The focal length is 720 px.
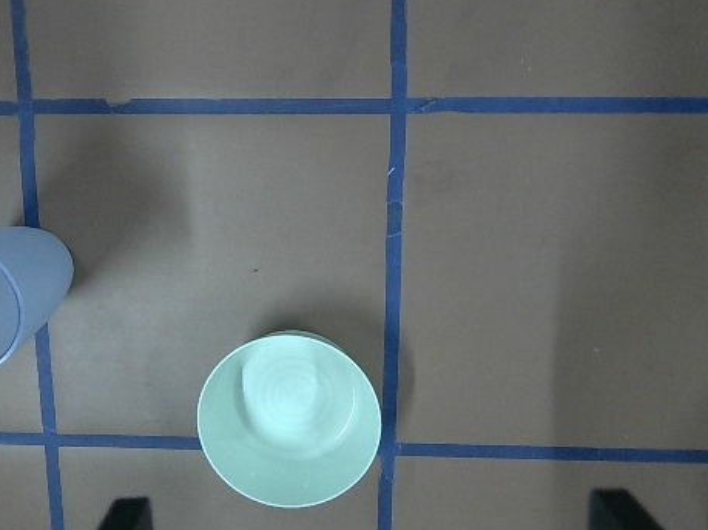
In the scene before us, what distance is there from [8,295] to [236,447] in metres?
0.190

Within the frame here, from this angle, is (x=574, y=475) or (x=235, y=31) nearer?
(x=235, y=31)

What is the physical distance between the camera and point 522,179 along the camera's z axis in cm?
46.8

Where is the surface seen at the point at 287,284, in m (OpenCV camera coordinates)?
(-0.045, 0.013, 0.485)

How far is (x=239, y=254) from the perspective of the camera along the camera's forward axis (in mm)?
480

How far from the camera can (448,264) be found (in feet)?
1.578

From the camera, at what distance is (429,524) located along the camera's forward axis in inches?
20.67

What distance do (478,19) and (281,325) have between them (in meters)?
0.236

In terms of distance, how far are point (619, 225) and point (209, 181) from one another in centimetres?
26.9

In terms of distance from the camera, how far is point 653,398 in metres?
0.501

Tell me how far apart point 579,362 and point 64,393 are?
1.182 feet

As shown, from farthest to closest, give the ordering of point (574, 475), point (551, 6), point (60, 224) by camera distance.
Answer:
point (574, 475) → point (60, 224) → point (551, 6)

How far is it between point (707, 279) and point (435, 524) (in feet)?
0.823

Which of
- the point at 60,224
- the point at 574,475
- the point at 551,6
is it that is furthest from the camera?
the point at 574,475

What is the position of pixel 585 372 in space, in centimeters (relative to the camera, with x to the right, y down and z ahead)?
(15.6, 7.3, 49.8)

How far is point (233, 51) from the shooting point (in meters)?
0.450

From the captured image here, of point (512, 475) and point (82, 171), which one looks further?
point (512, 475)

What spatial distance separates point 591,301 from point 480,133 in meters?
0.135

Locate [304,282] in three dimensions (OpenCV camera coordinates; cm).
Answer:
(-3.3, 1.2, 48.4)

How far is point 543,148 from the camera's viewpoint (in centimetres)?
46.3

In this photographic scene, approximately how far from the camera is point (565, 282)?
48.3cm

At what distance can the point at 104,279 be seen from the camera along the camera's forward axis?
48.5 centimetres

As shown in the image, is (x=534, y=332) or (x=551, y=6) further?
(x=534, y=332)
